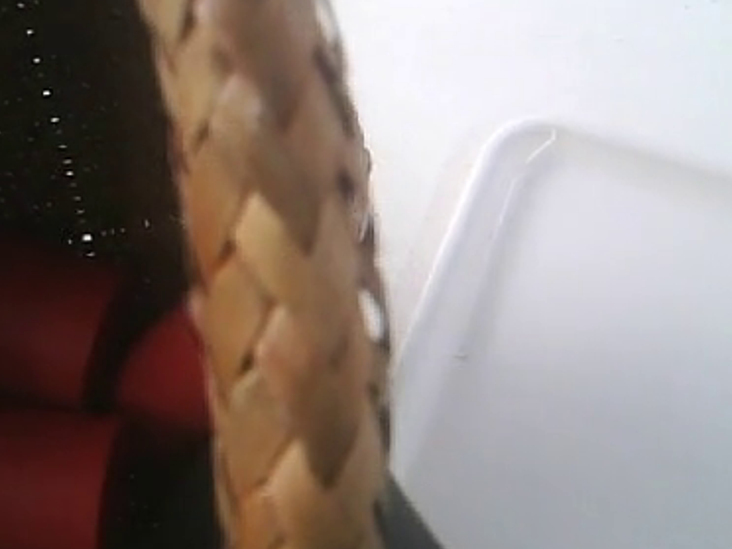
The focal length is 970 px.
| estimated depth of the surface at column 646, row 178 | 40.0 cm |
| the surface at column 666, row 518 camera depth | 33.9 cm |
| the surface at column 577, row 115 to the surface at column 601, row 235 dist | 5.7 cm |
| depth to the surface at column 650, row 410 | 35.6 cm |
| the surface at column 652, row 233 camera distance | 38.9 cm |
